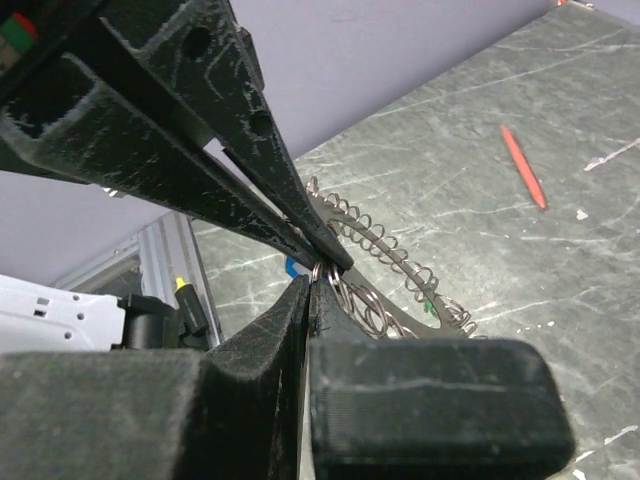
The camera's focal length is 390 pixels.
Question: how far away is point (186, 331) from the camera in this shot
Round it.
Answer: 50 cm

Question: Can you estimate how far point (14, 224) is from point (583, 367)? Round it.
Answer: 73 cm

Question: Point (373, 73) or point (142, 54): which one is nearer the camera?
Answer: point (142, 54)

